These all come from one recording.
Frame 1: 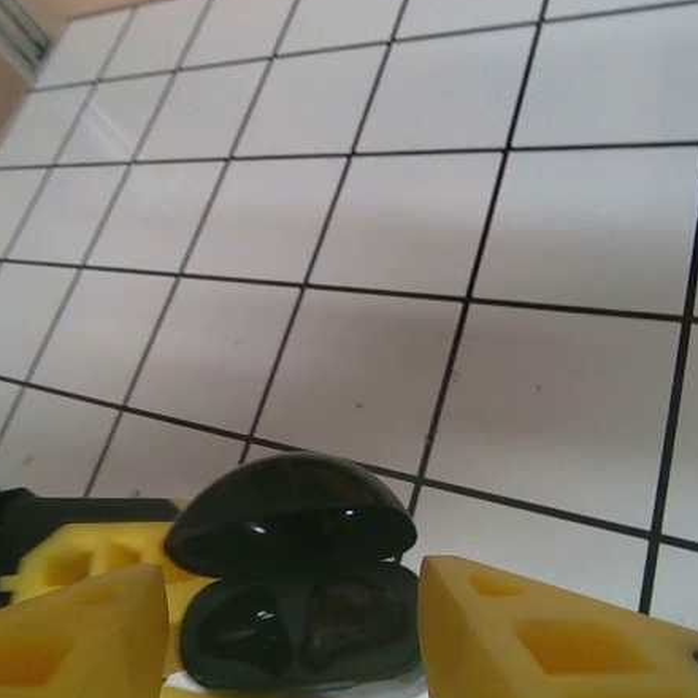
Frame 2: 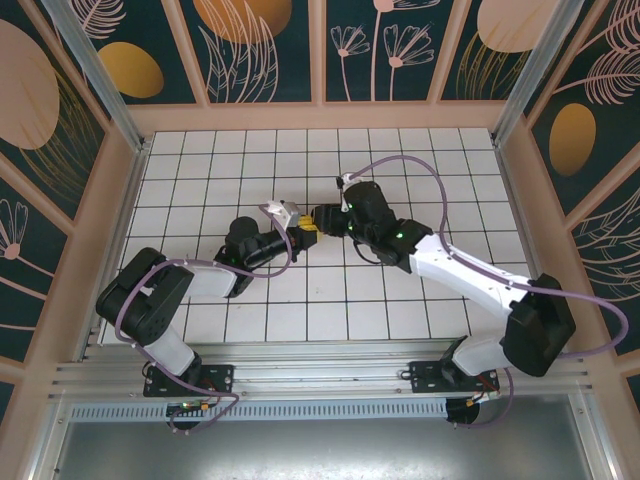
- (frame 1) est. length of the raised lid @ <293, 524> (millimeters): 43
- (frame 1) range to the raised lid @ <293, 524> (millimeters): 111
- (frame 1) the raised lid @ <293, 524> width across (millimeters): 22
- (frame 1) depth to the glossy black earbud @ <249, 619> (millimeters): 114
